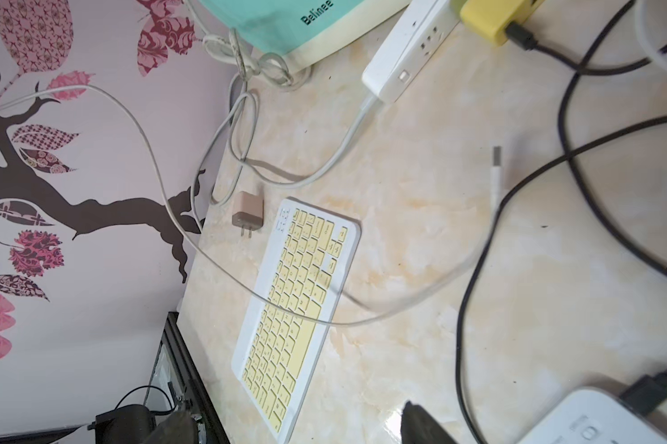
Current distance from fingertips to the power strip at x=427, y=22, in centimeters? 28.3 cm
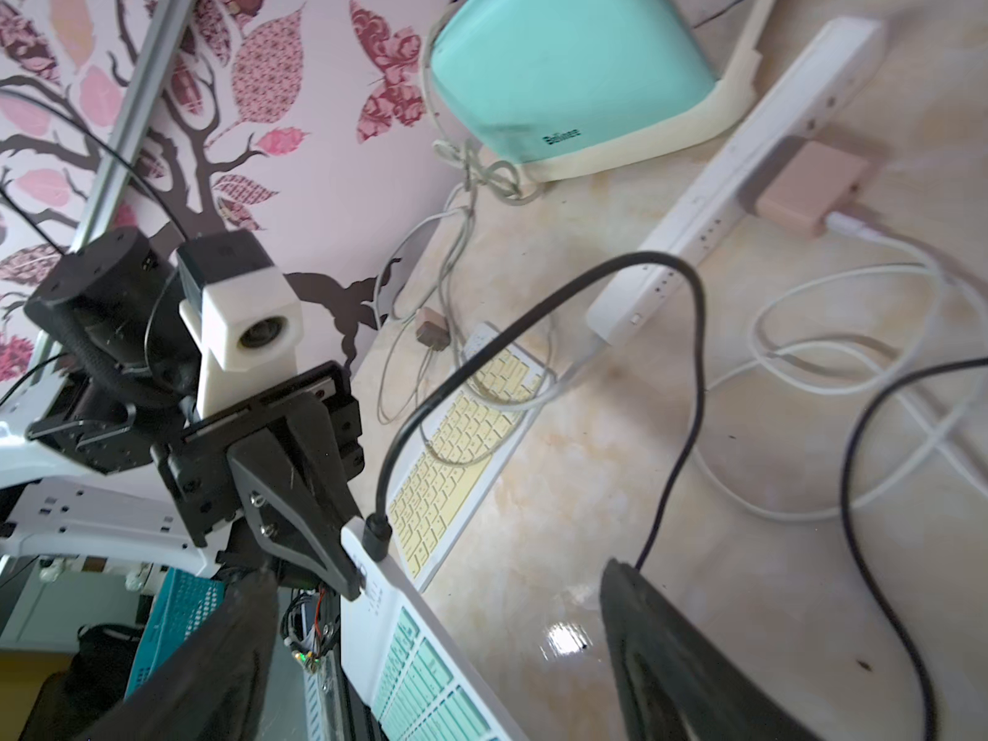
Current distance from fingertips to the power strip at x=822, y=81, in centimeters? 35.0 cm
